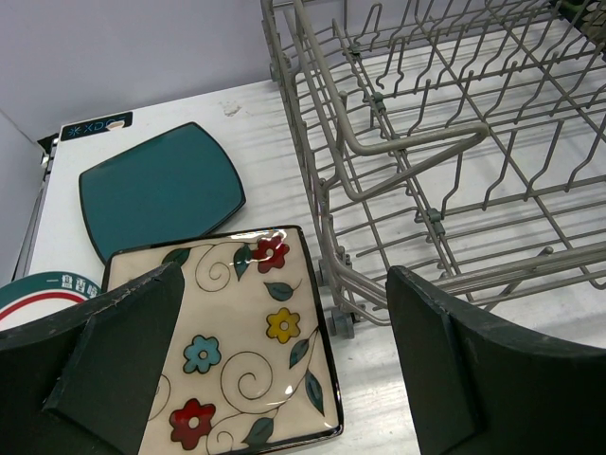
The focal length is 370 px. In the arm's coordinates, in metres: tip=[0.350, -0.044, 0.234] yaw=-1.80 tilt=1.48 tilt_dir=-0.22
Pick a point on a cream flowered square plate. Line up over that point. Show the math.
Cream flowered square plate: at (249, 386)
Where the gripper would land: (312, 385)
Error right in the picture ≈ -0.054 m
Error up in the picture ≈ 0.000 m
Picture right, in the arm's axes = (cos(yaw), sin(yaw)) = (cos(-1.80), sin(-1.80)) = (-0.227, -0.974)
Picture up, in the arm's axes = (-sin(yaw), cos(yaw)) = (0.974, -0.227)
Move = error right × picture right + error up × picture up = -0.054 × (-0.227, -0.974) + 0.000 × (0.974, -0.227) = (0.012, 0.053) m
Goal = tip + move = (0.350, -0.044) + (0.012, 0.053) = (0.362, 0.009) m
Length of the move = √(0.012² + 0.053²) = 0.054 m
Lined up to begin with (within 0.02 m)? 0.054 ≥ 0.02, so no
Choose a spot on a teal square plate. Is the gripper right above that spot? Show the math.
Teal square plate: at (173, 187)
Where the gripper would land: (312, 385)
Error right in the picture ≈ -0.164 m
Error up in the picture ≈ 0.229 m
Picture right, in the arm's axes = (cos(yaw), sin(yaw)) = (cos(-1.80), sin(-1.80)) = (-0.227, -0.974)
Picture up, in the arm's axes = (-sin(yaw), cos(yaw)) = (0.974, -0.227)
Move = error right × picture right + error up × picture up = -0.164 × (-0.227, -0.974) + 0.229 × (0.974, -0.227) = (0.260, 0.108) m
Goal = tip + move = (0.350, -0.044) + (0.260, 0.108) = (0.610, 0.064) m
Length of the move = √(0.260² + 0.108²) = 0.282 m
Lined up (within 0.02 m)? 0.282 ≥ 0.02, so no
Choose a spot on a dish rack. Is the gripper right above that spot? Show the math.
Dish rack: at (459, 204)
Where the gripper would land: (312, 385)
Error right in the picture ≈ 0.167 m
Error up in the picture ≈ 0.185 m
Picture right, in the arm's axes = (cos(yaw), sin(yaw)) = (cos(-1.80), sin(-1.80)) = (-0.227, -0.974)
Picture up, in the arm's axes = (-sin(yaw), cos(yaw)) = (0.974, -0.227)
Move = error right × picture right + error up × picture up = 0.167 × (-0.227, -0.974) + 0.185 × (0.974, -0.227) = (0.142, -0.205) m
Goal = tip + move = (0.350, -0.044) + (0.142, -0.205) = (0.492, -0.249) m
Length of the move = √(0.142² + (-0.205)²) = 0.249 m
Lined up (within 0.02 m)? 0.249 ≥ 0.02, so no
